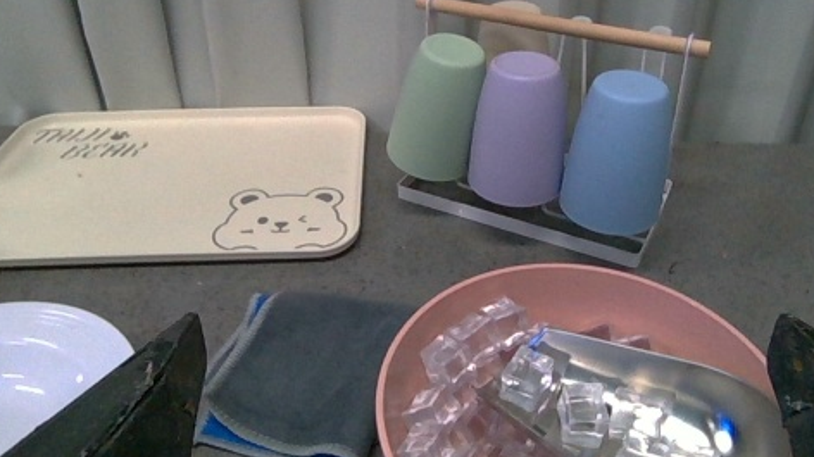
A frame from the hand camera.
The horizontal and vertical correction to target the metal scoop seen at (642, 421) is 4.0 inches to the right and 7.8 inches down.
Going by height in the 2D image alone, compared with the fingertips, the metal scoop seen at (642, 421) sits lower.
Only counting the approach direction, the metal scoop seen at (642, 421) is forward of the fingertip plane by 6.0 inches.
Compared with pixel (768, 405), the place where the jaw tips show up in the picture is higher.
